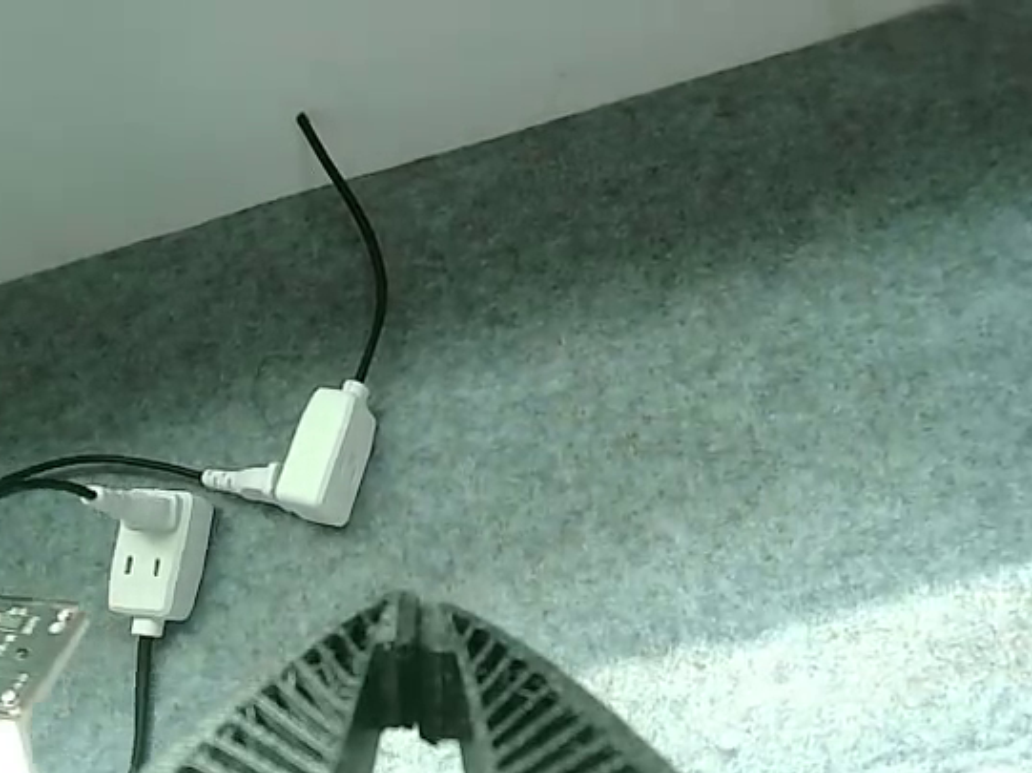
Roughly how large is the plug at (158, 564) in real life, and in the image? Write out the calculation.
Real span ≈ 5.6 cm
Opposite edges: (149, 634), (168, 490)
Span in pixels = √((168 - 149)² + (634 - 490)²) = 145 px
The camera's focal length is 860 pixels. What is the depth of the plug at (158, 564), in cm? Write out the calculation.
Distance = focal length × real span / span in pixels = 860 × 5.6 / 145 = 33.2 cm
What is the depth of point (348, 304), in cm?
38.5
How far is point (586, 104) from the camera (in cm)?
40.0
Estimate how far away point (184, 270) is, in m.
0.407
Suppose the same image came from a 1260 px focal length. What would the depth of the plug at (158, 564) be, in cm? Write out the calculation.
Distance = focal length × real span / span in pixels = 1260 × 5.6 / 145 = 48.7 cm
